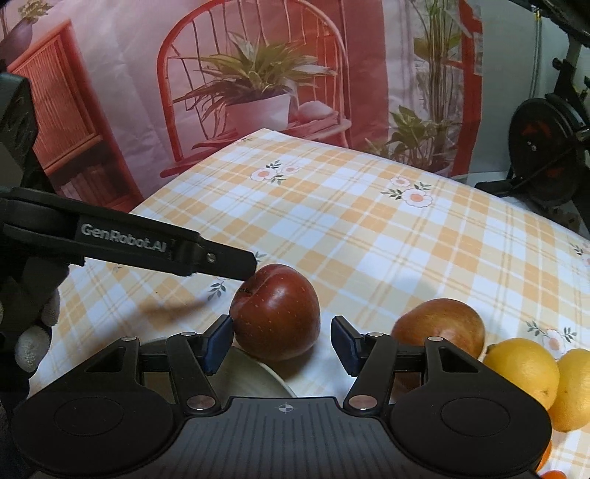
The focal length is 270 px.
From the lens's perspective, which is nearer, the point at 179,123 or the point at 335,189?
the point at 335,189

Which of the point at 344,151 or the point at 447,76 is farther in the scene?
the point at 447,76

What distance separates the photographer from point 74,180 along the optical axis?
480 millimetres

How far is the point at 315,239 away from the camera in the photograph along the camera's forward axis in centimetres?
27.6

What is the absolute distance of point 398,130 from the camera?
0.644 m

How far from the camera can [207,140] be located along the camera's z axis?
54.9 cm

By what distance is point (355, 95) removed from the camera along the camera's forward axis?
55.9 centimetres

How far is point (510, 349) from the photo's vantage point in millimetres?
118

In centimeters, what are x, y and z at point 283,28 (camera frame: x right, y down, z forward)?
(0.0, -46.3, 41.3)

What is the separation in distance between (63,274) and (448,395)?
0.520 feet

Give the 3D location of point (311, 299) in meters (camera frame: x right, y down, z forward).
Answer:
(0.015, 0.022, 0.143)

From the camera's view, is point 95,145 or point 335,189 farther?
point 95,145

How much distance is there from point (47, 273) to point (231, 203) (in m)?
0.270

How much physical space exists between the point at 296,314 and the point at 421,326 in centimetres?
7.2

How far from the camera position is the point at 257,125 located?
552 millimetres

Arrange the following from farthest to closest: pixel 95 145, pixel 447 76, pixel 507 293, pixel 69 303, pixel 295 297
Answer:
pixel 447 76 → pixel 95 145 → pixel 69 303 → pixel 507 293 → pixel 295 297

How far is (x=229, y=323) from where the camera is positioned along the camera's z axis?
0.129m

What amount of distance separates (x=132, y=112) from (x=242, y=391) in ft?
1.837

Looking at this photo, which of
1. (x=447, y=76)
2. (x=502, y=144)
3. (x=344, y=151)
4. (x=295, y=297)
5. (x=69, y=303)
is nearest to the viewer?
(x=295, y=297)

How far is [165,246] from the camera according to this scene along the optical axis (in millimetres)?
105

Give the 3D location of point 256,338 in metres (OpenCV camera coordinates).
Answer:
(-0.013, 0.040, 0.132)

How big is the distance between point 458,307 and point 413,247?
0.389ft

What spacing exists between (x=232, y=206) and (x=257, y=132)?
26.9cm
